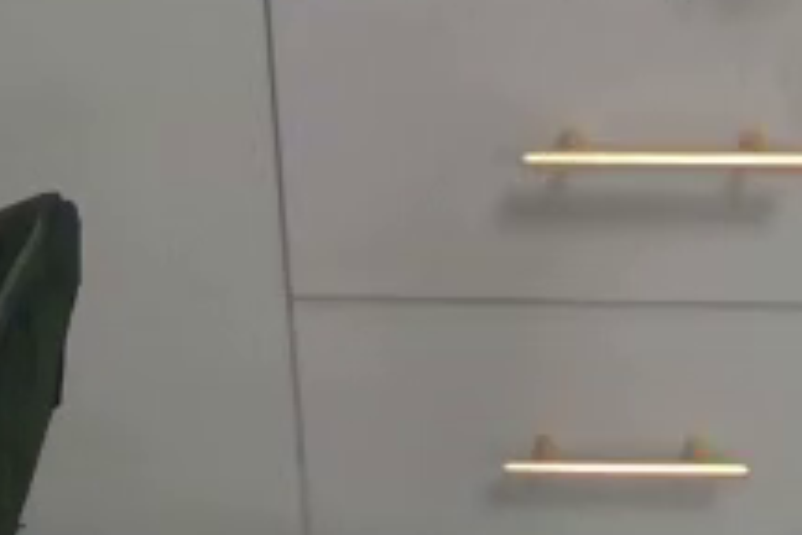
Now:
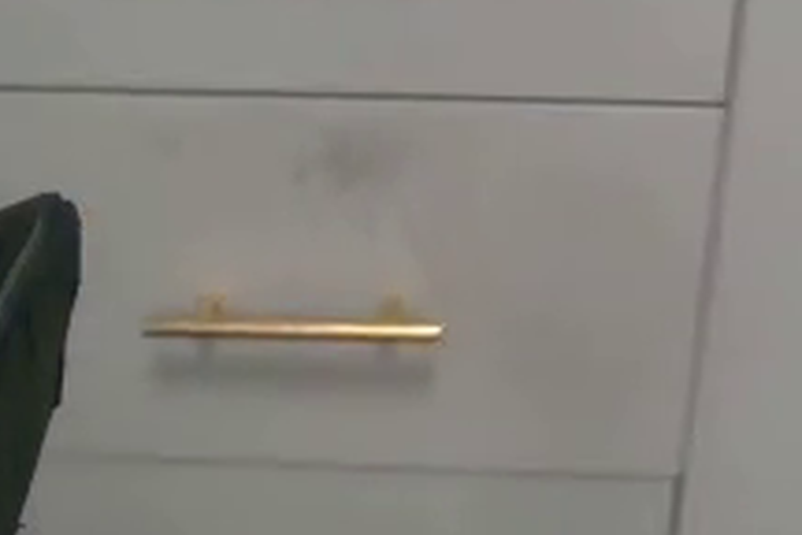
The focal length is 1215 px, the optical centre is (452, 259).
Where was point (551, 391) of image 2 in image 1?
out of view
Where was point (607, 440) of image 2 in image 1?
out of view
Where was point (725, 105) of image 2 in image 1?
out of view
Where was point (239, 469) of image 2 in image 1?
[566, 309]
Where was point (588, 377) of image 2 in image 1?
out of view
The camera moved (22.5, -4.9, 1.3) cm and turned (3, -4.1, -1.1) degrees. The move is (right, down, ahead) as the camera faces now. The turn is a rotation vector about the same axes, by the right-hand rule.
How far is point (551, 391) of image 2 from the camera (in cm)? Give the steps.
Same point in image 1: out of view, so can't triangulate
Estimated depth ≈ 61.0 cm
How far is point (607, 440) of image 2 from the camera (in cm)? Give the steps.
Same point in image 1: out of view, so can't triangulate
Estimated depth ≈ 62.4 cm
